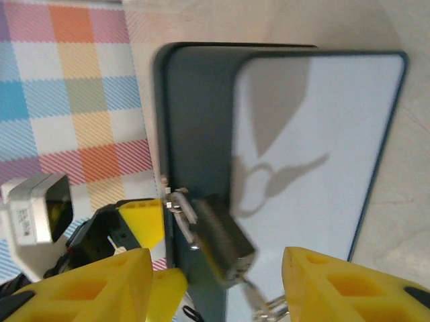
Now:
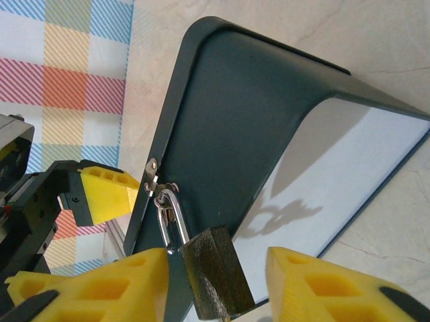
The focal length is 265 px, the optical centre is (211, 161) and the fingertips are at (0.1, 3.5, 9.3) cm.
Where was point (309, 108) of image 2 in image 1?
[235, 71]
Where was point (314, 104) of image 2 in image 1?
[239, 67]
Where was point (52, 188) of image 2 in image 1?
[100, 229]
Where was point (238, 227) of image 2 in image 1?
[230, 190]
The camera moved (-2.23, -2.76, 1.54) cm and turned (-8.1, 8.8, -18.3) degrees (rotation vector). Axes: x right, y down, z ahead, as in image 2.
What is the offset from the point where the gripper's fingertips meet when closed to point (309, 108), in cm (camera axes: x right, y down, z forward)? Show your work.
Same point in image 1: (235, 71)
Lens distortion: small
Corrected for the turn = (235, 71) rotated by (8.1, -8.8, 18.3) degrees = (230, 35)
Shift in x = 230 − 309 = -79 px
Pixels from centre = 230 − 211 = 19 px
Depth = (focal length × move right − pixels from centre × move ahead) ÷ shift = (265 × (-2.23) − 19 × 1.54) ÷ (-79) = (-590.95 − 29.26) ÷ (-79) = -620.21 ÷ (-79) = 7.9 cm
Right of the camera = (x − centre x) × depth ÷ focal length = (309 − 211) × 7.9 ÷ 265 = 2.9 cm
Down from the camera = (y − centre y) × depth ÷ focal length = (108 − 161) × 7.9 ÷ 265 = -1.6 cm
Offset = (right, down, depth) − fingertips = (2.9, -1.6, 7.9) − (0.1, 3.5, 9.3) = (2.8, -5.1, -1.4) cm
Between the fingers? no
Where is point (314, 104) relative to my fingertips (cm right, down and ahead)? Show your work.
Same point in image 1: (239, 67)
Lens distortion: small
Corrected for the turn = (239, 67) rotated by (8.1, -8.8, 18.3) degrees = (235, 32)
Shift in x = 235 − 314 = -79 px
Pixels from centre = 235 − 211 = 24 px
Depth = (focal length × move right − pixels from centre × move ahead) ÷ shift = (265 × (-2.23) − 24 × 1.54) ÷ (-79) = (-590.95 − 36.96) ÷ (-79) = -627.91 ÷ (-79) = 7.9 cm
Right of the camera = (x − centre x) × depth ÷ focal length = (314 − 211) × 7.9 ÷ 265 = 3.1 cm
Down from the camera = (y − centre y) × depth ÷ focal length = (104 − 161) × 7.9 ÷ 265 = -1.7 cm
Offset = (right, down, depth) − fingertips = (3.1, -1.7, 7.9) − (0.1, 3.5, 9.3) = (3.0, -5.2, -1.4) cm
Between the fingers? no
